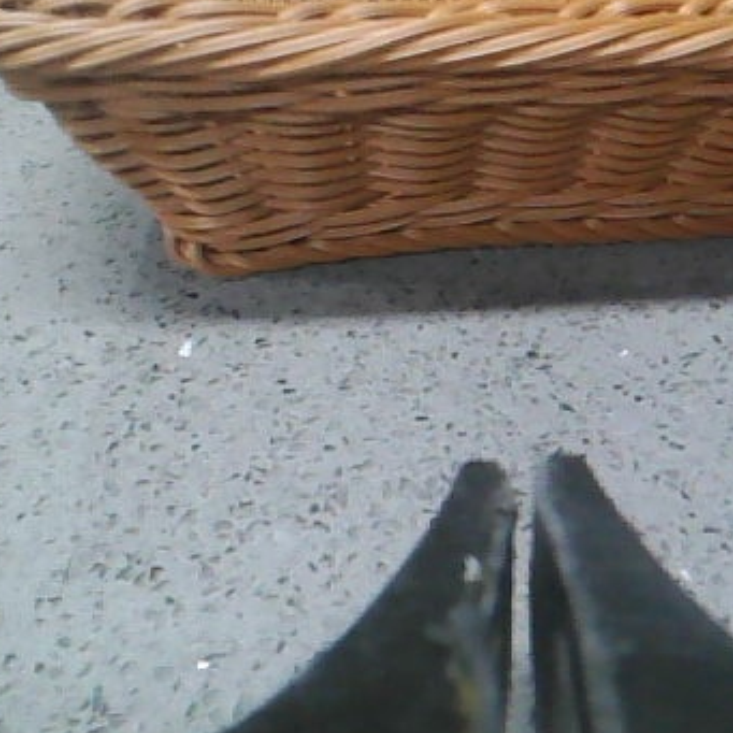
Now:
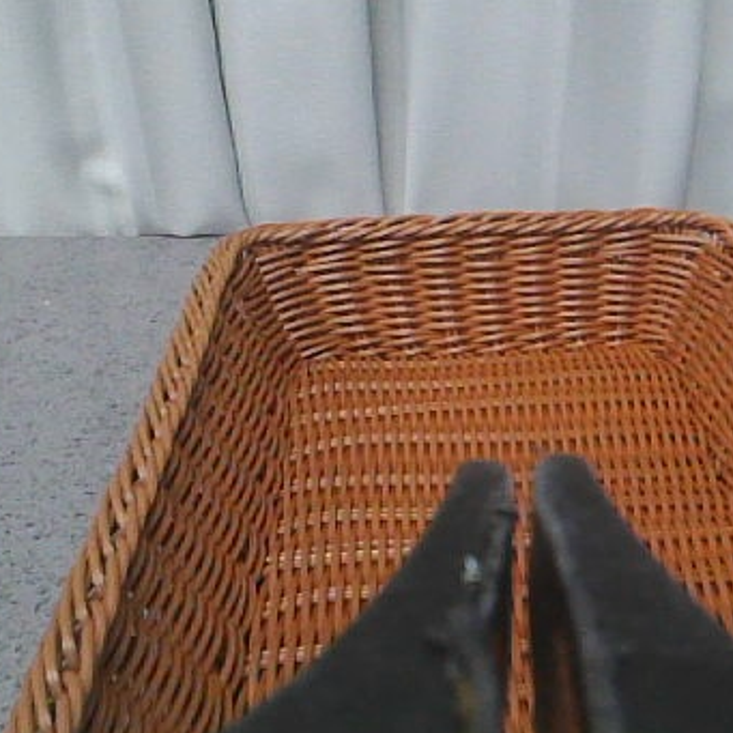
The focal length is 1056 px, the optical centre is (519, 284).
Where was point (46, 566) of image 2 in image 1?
hidden
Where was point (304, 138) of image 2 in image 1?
out of view
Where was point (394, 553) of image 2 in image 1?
out of view
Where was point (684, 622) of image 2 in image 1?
on the gripper
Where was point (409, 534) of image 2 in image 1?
out of view
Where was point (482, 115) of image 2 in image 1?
out of view
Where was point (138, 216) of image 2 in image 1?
out of view
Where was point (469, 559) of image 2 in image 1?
on the gripper
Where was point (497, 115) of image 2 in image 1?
out of view
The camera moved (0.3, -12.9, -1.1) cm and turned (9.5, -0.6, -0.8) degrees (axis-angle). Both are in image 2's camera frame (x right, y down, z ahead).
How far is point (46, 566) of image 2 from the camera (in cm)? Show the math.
Same point in image 1: hidden, so can't triangulate
Depth by eye ≈ 37.9 cm
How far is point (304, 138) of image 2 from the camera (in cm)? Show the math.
Same point in image 1: out of view, so can't triangulate
Depth by eye ≈ 61.5 cm
